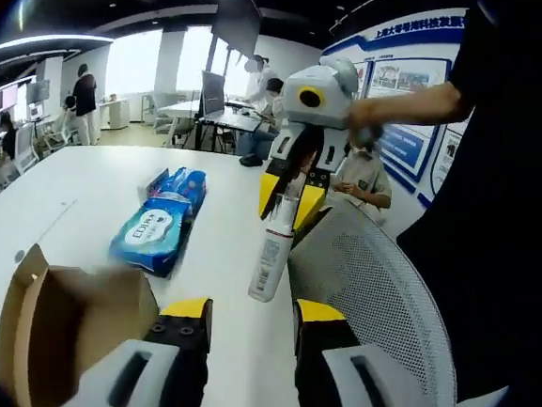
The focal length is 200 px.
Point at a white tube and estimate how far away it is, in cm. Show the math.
Pixel: (278, 232)
Endpoints: (263, 245), (288, 252)
Span in pixels = sqrt((288 - 263)^2 + (252 - 245)^2) = 26 px
Physical span ≈ 2.7 cm
Distance from the camera = focal length * physical span / span in pixels = 200 * 2.7 / 26 = 20.8 cm
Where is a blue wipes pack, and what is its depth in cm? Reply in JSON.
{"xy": [148, 241], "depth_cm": 29.3}
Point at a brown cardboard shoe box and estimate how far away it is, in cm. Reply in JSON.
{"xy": [116, 309], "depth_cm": 21.1}
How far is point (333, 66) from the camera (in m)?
0.16
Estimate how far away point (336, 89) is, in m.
0.16
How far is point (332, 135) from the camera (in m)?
0.20
